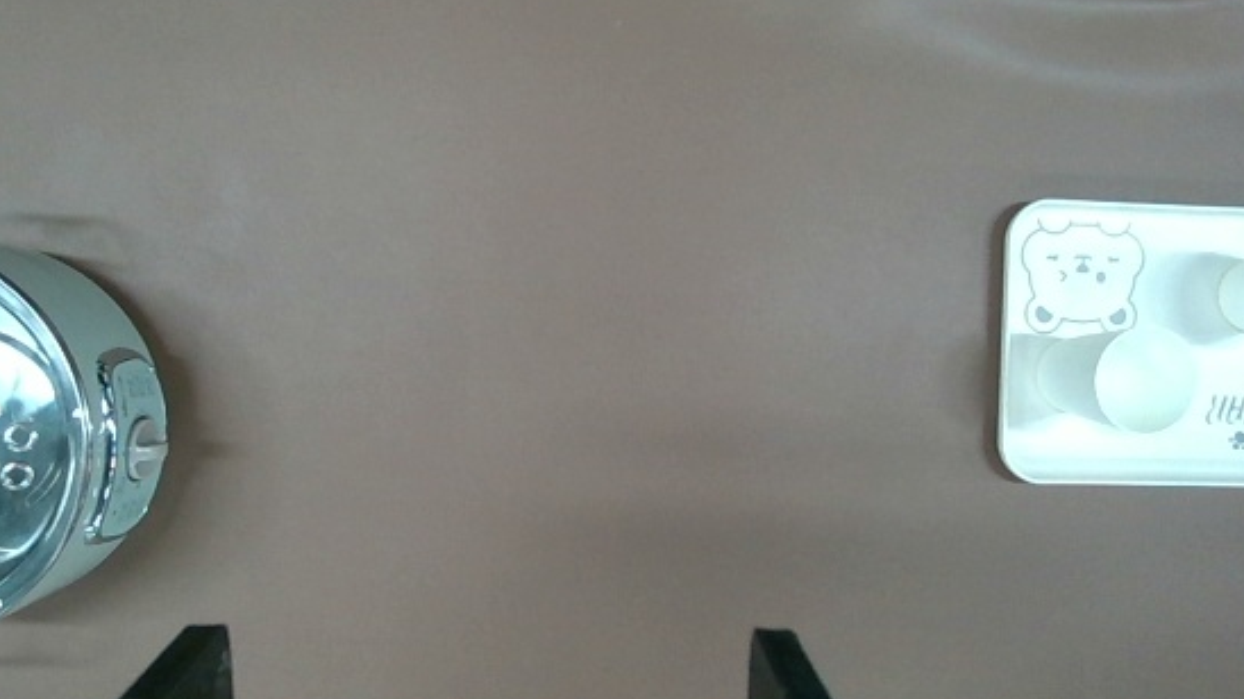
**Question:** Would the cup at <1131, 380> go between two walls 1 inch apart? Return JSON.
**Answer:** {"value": false}

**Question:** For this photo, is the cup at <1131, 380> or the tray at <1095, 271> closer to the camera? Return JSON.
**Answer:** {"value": "cup"}

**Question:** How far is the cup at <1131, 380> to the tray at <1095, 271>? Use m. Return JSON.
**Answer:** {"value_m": 0.129}

